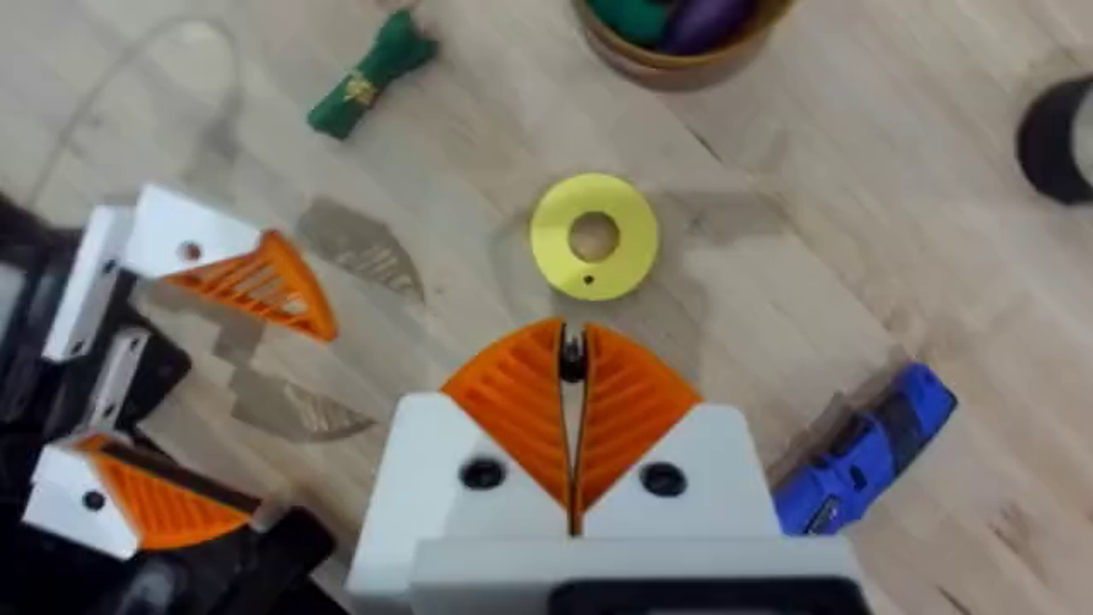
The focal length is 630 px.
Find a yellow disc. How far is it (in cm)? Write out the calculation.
Location: (590, 193)
Endpoints: (531, 237), (658, 237)
Apparent size = 658 - 531 = 127 px
True size: about 8.8 cm
Depth = focal length * true size / apparent size = 630 * 8.8 / 127 = 43.7 cm
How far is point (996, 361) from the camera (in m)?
0.47
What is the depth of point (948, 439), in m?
0.48
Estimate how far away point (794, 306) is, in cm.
46.0
